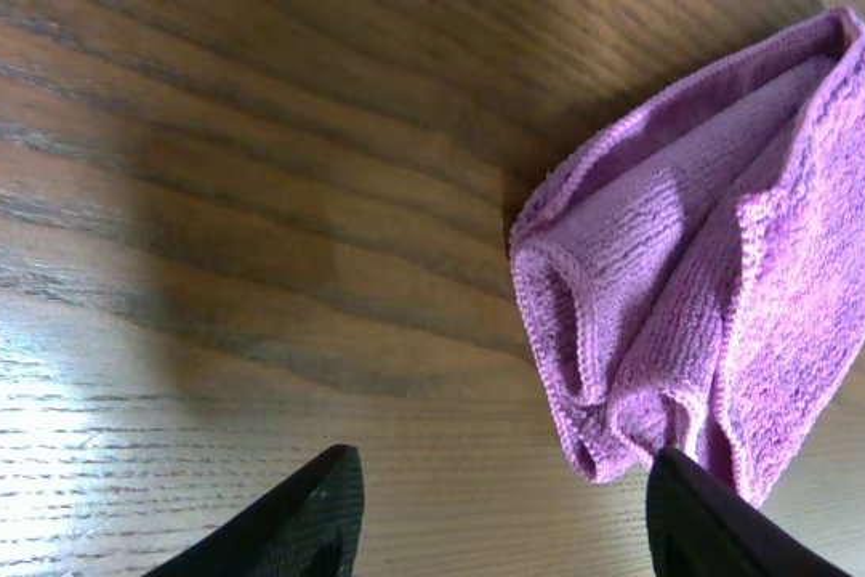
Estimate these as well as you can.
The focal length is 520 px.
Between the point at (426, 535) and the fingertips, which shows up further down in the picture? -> The point at (426, 535).
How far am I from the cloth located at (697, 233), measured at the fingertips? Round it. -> About 9 cm.
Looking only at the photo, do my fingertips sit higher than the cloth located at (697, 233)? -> No.
